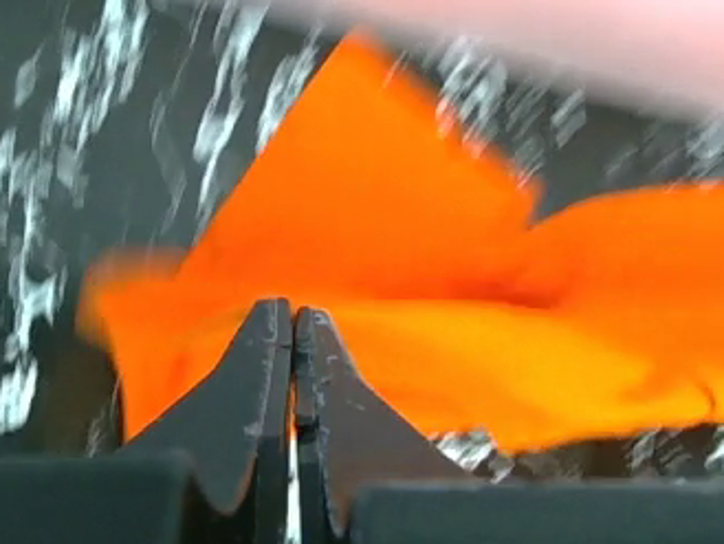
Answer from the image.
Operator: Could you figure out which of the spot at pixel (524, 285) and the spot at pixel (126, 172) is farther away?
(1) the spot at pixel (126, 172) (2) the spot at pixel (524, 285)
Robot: (2)
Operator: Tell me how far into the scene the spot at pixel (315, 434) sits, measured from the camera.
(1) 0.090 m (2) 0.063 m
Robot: (1)
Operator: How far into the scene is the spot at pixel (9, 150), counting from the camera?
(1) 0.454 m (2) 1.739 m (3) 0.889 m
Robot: (1)
